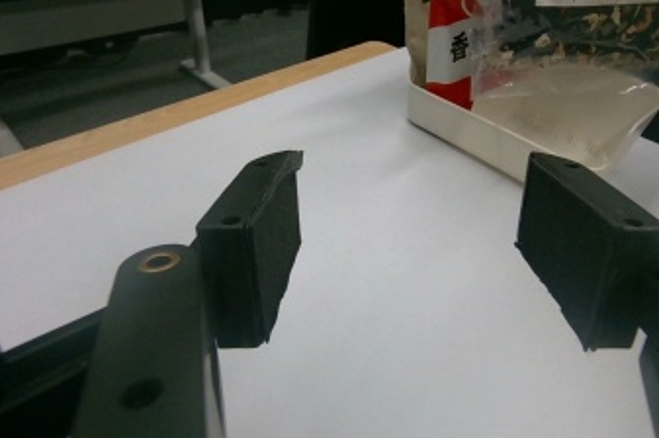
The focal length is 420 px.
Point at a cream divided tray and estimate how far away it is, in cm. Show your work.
Position in the image: (579, 116)
Endpoints: (433, 134), (651, 115)
Span in pixels = √((651 − 433)² + (134 − 115)²) = 219 px
Real span ≈ 20.5 cm
Depth = focal length × real span / span in pixels = 420 × 20.5 / 219 = 39.3 cm
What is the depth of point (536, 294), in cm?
32.0
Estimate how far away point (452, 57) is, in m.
0.416
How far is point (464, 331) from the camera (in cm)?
28.6
